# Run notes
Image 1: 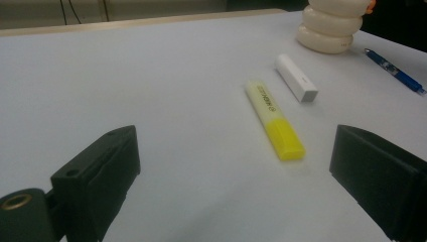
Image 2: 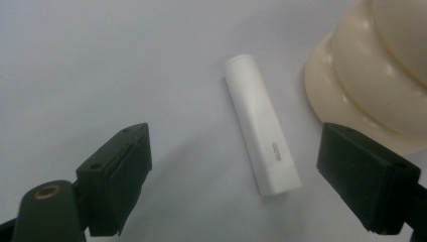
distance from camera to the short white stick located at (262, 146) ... 4.9 inches
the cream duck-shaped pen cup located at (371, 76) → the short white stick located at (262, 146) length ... 2.7 inches
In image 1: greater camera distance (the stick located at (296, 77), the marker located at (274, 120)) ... the stick
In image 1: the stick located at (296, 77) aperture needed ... 1.0 inches
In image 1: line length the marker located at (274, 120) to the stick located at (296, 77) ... 3.7 inches
